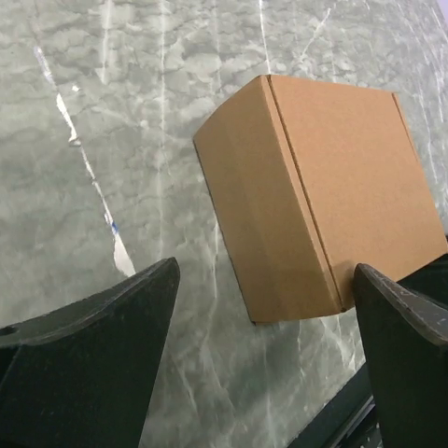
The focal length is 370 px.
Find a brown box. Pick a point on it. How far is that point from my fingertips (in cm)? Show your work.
Where the fingertips would meet: at (264, 269), depth ≈ 14.9 cm
Brown box: at (320, 191), depth ≈ 15.2 cm
Ahead = object depth - fingertip depth = 15.2 - 14.9 = 0.3 cm
Right of the fingertips ≈ 2.3 cm
Down from the fingertips ≈ -3.2 cm
Distance = sqrt(ahead^2 + right^2 + down^2) = sqrt(0.3^2 + 2.3^2 + (-3.2)^2) = 4.0 cm
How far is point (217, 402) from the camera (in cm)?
16.2
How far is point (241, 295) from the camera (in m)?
0.19
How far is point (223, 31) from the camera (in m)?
0.23
